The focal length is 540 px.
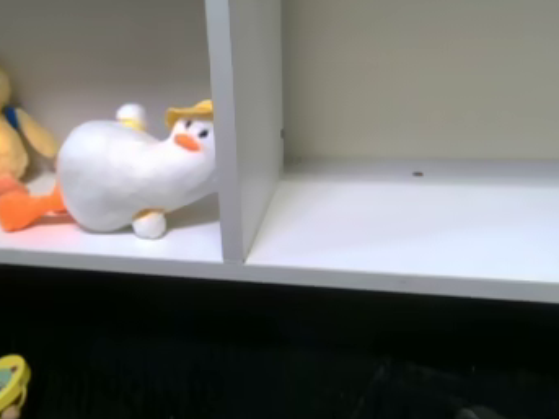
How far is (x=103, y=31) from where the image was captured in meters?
0.457

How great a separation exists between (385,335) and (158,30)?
306 millimetres

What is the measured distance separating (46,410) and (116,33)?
31.3 centimetres

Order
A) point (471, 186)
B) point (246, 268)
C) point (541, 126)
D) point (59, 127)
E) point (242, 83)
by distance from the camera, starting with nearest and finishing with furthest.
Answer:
point (242, 83) < point (246, 268) < point (471, 186) < point (541, 126) < point (59, 127)

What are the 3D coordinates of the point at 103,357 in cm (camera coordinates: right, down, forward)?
(-12.8, 10.8, 37.1)

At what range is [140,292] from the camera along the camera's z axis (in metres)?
0.448

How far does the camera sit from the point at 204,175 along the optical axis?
13.38 inches

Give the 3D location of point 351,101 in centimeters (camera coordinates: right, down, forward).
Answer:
(5.8, -9.0, 47.1)

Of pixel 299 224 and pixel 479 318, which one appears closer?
pixel 299 224

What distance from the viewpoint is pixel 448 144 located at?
47.6cm

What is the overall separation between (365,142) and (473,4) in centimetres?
12.9

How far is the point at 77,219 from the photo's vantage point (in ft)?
1.181

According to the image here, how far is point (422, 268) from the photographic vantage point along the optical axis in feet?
1.029

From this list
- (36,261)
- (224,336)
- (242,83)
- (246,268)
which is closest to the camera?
(242,83)

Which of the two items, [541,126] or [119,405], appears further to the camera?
[541,126]

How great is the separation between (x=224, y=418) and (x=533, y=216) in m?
0.241

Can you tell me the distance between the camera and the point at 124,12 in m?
0.448

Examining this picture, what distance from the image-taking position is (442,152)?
47.9 centimetres

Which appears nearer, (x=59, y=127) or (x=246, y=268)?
(x=246, y=268)

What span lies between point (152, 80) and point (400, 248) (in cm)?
26.6

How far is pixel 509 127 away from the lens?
465mm

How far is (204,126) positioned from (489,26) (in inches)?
9.43

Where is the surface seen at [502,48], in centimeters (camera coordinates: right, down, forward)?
(16.8, -12.2, 44.2)
